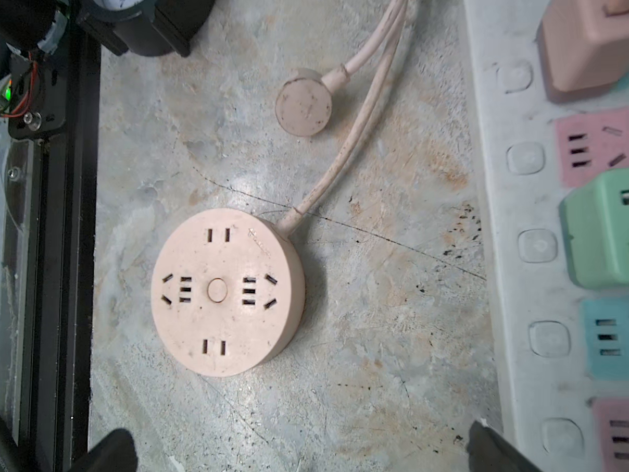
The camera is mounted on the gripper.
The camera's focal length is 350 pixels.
The green charger seen at 623,226 or the plug seen at 303,107, farther from camera? plug
Seen from the camera, which is farther off, the pink charger seen at 595,25 or the strip seen at 503,210? strip
Let me know whether the surface at 236,409 is farther from the camera than 16 centimetres. yes
What's the distance from my viewpoint to the surface at 410,397 (cm)? Number only. 21.1
Give the depth of the surface at 397,136 relative to the camera. I need it in cm. Number only. 23.2
